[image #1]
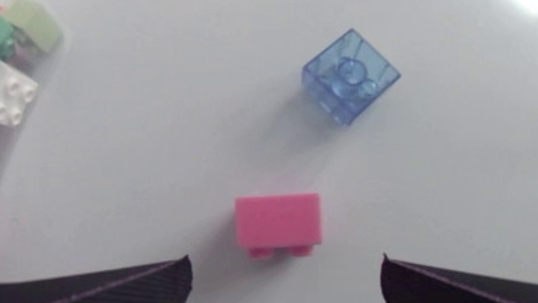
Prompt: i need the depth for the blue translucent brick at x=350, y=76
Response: 135 mm

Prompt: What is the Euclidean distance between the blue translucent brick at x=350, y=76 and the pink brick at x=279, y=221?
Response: 69 mm

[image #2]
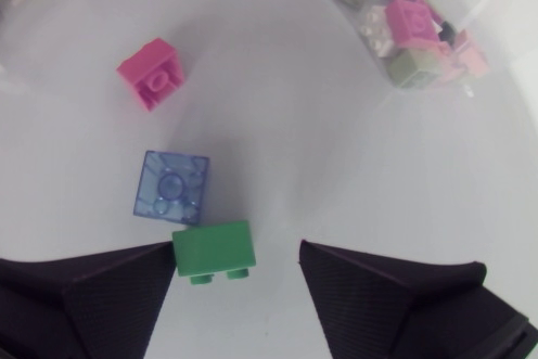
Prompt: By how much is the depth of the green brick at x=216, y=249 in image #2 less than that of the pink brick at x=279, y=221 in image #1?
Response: 24 mm

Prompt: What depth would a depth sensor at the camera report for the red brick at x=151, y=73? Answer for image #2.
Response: 120 mm

